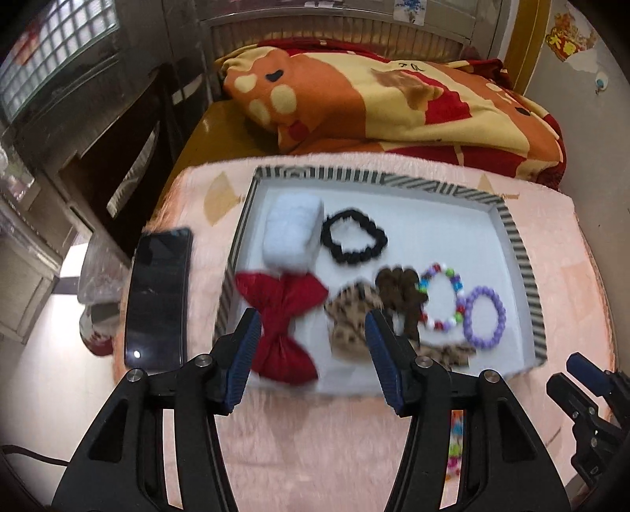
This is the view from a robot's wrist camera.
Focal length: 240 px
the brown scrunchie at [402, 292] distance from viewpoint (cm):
20.2
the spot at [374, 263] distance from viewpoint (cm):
23.8
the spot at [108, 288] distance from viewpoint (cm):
48.7
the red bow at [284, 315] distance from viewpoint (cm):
19.2
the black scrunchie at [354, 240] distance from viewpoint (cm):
25.1
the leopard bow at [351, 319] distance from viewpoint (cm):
17.4
